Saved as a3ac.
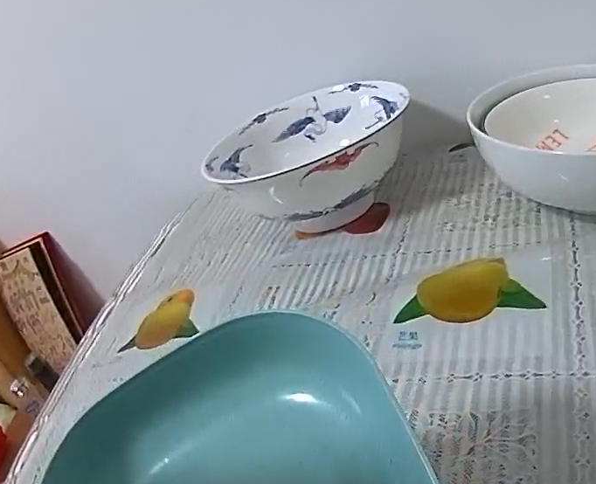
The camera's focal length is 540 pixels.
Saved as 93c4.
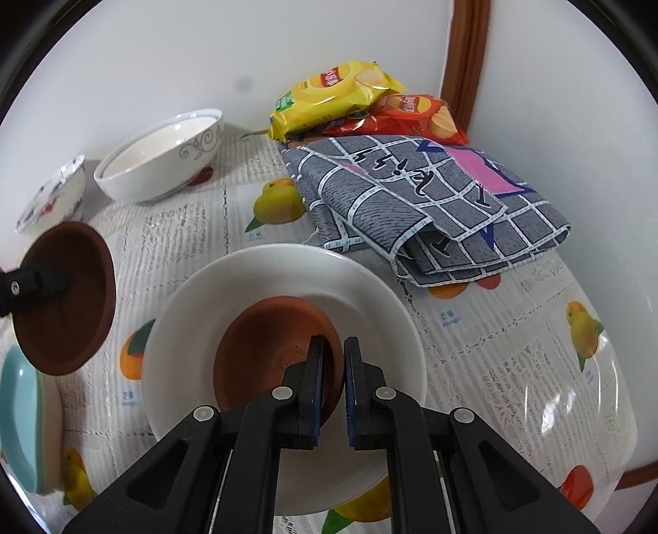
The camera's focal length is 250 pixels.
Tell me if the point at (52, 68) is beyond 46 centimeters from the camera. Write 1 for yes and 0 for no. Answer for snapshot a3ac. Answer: 1
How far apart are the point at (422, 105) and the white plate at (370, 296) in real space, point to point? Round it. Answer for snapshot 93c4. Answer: 32 centimeters
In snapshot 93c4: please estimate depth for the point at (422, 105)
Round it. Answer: 28 centimeters
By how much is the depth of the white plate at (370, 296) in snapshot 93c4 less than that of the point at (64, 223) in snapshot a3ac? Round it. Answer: 64 centimeters
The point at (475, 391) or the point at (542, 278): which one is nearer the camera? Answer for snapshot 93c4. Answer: the point at (475, 391)
